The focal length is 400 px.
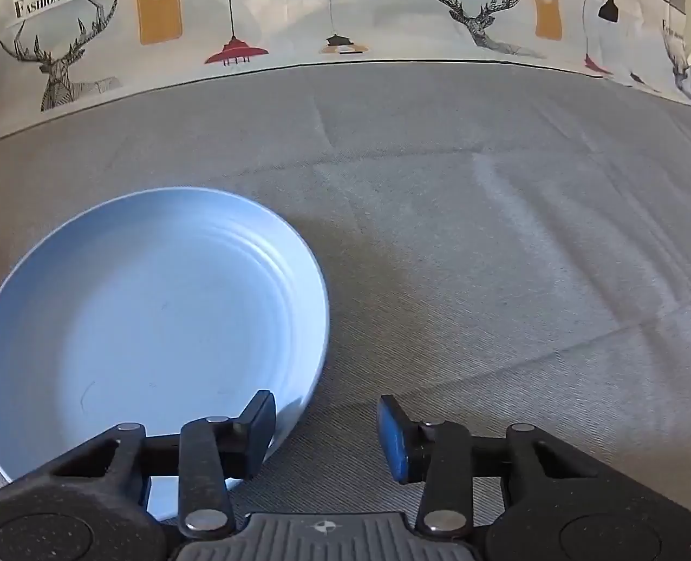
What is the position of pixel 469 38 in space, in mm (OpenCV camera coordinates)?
(190, -369, 519)

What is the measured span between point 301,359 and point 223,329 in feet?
0.189

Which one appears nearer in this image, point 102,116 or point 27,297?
point 27,297

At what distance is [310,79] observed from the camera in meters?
0.403

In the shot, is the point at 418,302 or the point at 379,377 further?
the point at 418,302

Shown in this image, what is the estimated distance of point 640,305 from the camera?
8.70 inches

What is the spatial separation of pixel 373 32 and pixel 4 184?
1.636 feet

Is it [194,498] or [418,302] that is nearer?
[194,498]

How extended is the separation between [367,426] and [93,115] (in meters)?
0.438

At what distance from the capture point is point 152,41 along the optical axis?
442mm

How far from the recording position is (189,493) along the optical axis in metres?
0.060

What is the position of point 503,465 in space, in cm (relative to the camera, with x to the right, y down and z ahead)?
(3.7, 4.2, 8.1)

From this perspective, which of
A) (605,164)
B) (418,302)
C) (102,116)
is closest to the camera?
(418,302)

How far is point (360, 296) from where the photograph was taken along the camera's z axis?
0.218m

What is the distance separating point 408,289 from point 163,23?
50.3 centimetres

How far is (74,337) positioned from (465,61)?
1.767ft

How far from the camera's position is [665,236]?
0.273 m

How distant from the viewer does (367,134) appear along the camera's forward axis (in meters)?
0.328

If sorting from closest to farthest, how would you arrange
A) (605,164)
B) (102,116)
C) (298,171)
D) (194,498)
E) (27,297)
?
(194,498)
(27,297)
(298,171)
(605,164)
(102,116)

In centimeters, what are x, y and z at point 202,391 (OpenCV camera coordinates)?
(-6.1, 4.7, 16.1)

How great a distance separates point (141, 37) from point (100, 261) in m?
0.432

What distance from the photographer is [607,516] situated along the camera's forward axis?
50mm

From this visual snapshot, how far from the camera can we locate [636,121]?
432 millimetres
